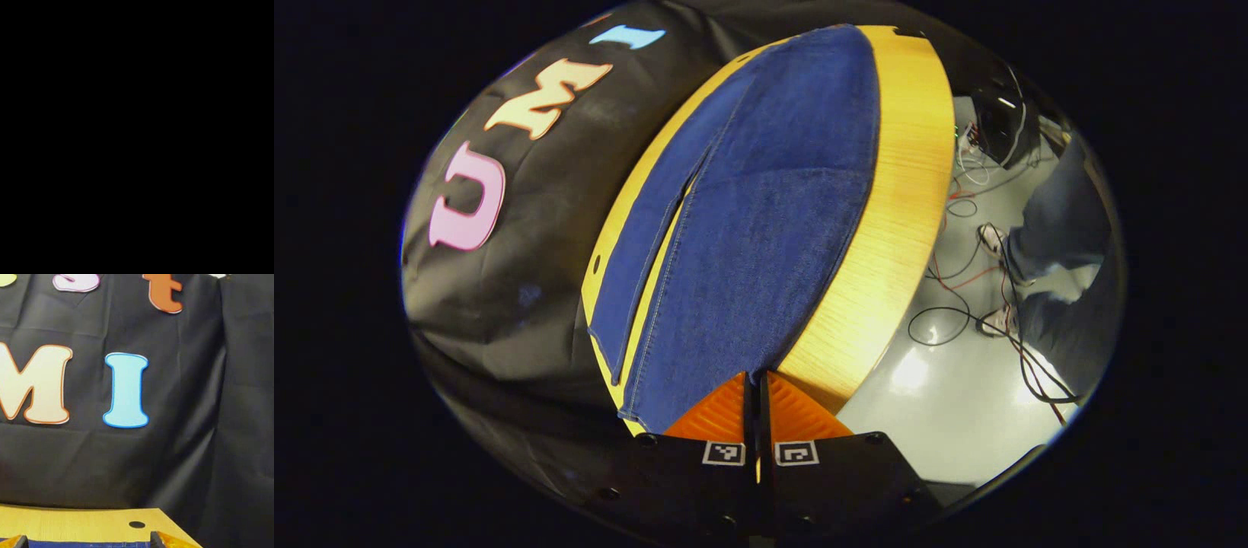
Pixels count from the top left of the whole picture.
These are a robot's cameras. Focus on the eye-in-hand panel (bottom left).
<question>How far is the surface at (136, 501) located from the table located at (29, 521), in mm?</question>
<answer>417 mm</answer>
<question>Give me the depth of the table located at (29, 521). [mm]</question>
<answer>592 mm</answer>
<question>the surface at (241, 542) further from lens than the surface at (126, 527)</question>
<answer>Yes</answer>
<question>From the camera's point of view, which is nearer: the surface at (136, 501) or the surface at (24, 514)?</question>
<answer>The surface at (24, 514)</answer>
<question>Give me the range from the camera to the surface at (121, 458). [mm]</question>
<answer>794 mm</answer>
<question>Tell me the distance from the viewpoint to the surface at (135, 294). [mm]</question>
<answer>814 mm</answer>
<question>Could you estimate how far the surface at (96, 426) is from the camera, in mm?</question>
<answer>750 mm</answer>
